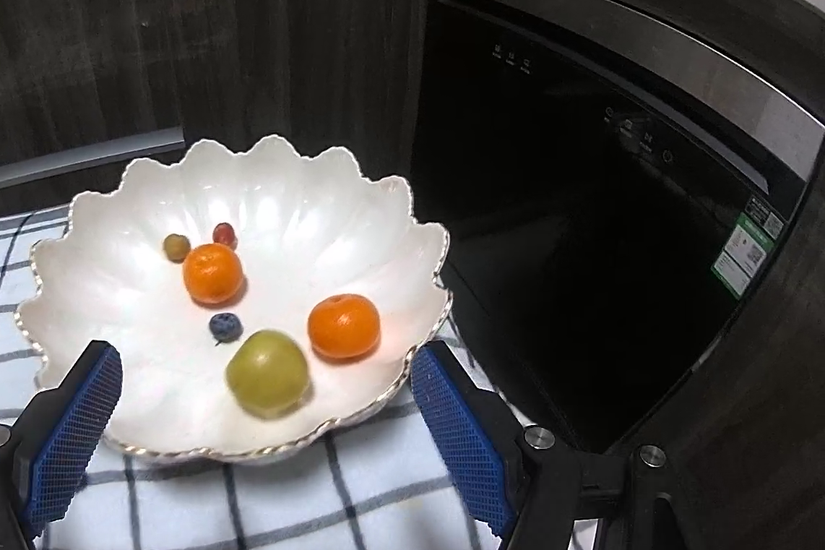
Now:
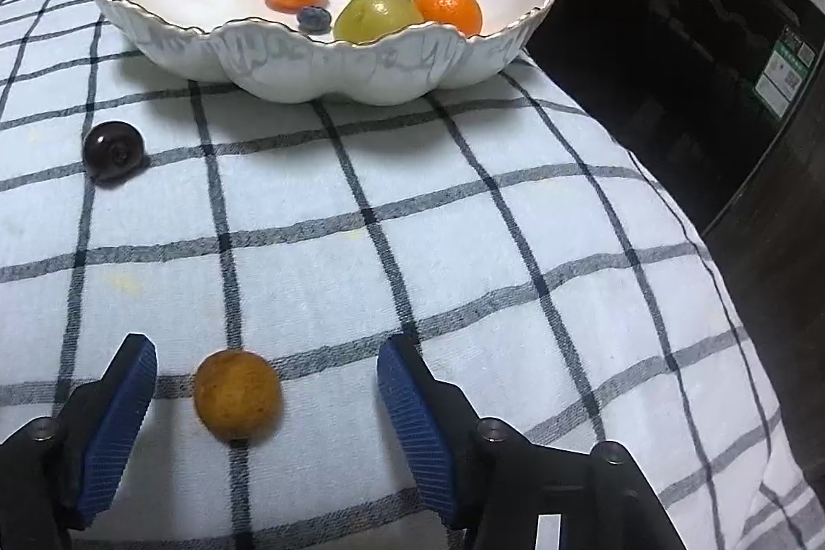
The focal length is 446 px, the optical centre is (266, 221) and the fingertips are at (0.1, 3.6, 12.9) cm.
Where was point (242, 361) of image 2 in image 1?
out of view
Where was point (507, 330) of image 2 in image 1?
out of view
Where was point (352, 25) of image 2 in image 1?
[239, 379]
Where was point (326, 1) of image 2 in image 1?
[244, 287]
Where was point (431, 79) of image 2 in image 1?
[306, 443]
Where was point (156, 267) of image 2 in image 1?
out of view
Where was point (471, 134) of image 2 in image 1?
[348, 458]
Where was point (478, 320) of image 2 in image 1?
out of view
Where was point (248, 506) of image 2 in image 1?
out of view
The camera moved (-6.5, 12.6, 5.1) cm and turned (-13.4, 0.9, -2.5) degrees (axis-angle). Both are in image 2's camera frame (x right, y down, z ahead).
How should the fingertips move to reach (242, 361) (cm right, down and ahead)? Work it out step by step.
Match in image 1: out of view, so can't triangulate
Depth: about 12.0 cm
Right of the camera = (x - centre x) * depth / focal length = (242 - 266) * 12.0 / 446 = -0.6 cm
Down from the camera = (y - centre y) * depth / focal length = (361 - 221) * 12.0 / 446 = 3.8 cm
From the fingertips = (right, down, depth) - fingertips = (-0.6, 3.8, 12.0) - (0.1, 3.6, 12.9) = (-0.7, 0.2, -0.9) cm
Between the fingers? yes
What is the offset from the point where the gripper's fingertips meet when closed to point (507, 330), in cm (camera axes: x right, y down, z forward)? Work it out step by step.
Match in image 1: out of view, so can't triangulate
Depth: about 14.1 cm
Right of the camera: about 8.7 cm
Down from the camera: about 3.9 cm
From the fingertips = (right, down, depth) - fingertips = (8.7, 3.9, 14.1) - (0.1, 3.6, 12.9) = (8.6, 0.3, 1.2) cm
Between the fingers? no
